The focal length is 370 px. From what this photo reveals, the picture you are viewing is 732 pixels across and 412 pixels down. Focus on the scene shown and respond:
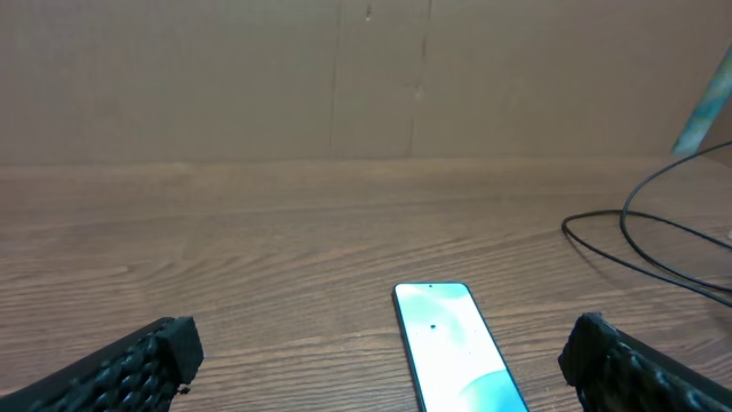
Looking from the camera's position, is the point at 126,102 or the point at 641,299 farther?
the point at 126,102

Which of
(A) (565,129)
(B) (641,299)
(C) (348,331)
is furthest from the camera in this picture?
(A) (565,129)

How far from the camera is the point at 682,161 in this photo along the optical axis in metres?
0.810

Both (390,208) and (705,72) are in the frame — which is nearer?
(390,208)

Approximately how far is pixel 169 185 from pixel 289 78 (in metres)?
0.230

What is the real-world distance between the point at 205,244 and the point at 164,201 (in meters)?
0.114

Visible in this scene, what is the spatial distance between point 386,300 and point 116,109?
46.0cm

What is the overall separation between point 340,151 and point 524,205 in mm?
305

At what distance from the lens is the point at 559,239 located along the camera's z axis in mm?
478

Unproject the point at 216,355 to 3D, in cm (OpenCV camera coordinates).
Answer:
(-11.4, 11.3, 28.1)

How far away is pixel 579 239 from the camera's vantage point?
0.473 meters

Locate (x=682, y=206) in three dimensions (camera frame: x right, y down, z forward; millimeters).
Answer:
(519, -1, 605)

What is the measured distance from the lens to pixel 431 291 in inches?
13.97

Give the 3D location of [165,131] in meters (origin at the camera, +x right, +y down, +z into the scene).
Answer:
(-0.297, -0.112, 0.544)

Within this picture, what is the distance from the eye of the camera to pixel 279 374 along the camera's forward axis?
27.3 centimetres

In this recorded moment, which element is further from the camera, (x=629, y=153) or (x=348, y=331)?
(x=629, y=153)

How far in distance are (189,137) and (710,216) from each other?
81.9cm

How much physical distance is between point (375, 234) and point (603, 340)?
37.0 centimetres

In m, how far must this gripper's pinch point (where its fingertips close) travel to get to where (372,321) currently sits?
0.242

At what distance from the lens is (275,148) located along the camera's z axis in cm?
60.0

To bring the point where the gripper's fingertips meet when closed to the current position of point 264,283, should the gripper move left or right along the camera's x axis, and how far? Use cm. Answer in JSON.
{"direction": "left", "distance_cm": 9.7}

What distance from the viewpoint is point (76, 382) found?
61 mm

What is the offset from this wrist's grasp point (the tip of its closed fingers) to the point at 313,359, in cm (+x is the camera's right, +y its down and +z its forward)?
(-4.0, 8.4, 19.2)

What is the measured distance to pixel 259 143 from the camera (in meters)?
0.591

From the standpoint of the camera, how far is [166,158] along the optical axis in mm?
563

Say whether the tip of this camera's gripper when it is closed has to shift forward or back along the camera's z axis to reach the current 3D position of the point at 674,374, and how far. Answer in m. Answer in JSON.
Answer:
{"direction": "back", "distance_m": 0.032}

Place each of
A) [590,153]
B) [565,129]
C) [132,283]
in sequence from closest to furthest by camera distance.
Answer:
[132,283], [565,129], [590,153]
